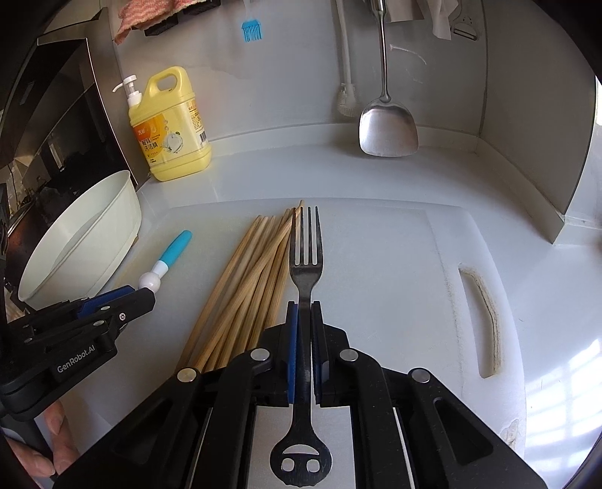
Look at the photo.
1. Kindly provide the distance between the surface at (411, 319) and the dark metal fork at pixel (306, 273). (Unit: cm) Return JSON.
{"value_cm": 7.8}
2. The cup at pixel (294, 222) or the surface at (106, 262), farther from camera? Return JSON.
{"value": null}
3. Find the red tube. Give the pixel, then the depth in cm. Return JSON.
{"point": null, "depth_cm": null}
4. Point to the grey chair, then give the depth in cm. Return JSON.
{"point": null, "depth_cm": null}
